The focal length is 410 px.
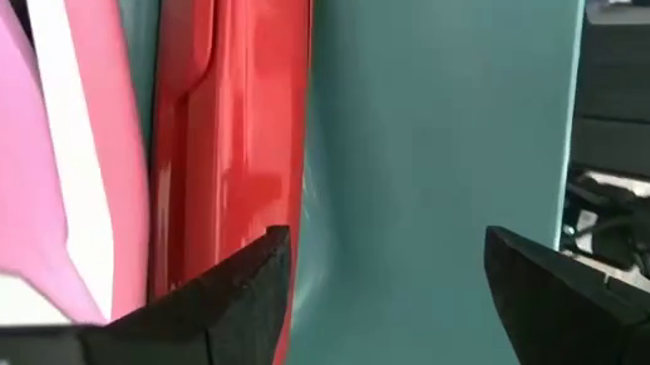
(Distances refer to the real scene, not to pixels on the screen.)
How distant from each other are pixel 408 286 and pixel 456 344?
3.0cm

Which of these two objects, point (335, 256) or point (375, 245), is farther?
point (335, 256)

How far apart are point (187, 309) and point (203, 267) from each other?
72mm

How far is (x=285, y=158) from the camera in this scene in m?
0.148

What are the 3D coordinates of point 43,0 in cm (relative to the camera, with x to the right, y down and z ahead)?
(-7.4, -4.8, 11.1)

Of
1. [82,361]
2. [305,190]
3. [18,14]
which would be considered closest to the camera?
[82,361]

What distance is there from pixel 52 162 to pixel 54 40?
3.4cm

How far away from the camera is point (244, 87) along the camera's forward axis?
0.127m

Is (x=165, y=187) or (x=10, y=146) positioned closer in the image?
(x=10, y=146)

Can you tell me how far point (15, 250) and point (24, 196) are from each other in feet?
0.052

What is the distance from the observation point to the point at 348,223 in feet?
0.637

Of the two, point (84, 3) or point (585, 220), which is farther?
point (585, 220)

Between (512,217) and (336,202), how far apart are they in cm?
8.5

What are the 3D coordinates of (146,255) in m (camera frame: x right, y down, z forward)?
(-0.064, 0.026, 0.150)

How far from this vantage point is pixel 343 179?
0.610 feet

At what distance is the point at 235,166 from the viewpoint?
0.426 feet

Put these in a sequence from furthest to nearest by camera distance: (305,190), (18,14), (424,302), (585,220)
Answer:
(585,220) → (305,190) → (424,302) → (18,14)

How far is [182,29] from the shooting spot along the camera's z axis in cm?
12.9

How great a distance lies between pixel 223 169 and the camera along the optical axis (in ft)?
0.420

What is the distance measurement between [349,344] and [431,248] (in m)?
0.065

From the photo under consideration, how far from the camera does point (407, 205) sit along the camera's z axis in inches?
6.43

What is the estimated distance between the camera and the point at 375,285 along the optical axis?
7.49 inches

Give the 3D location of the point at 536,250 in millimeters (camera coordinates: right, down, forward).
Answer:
(46, 15, 86)
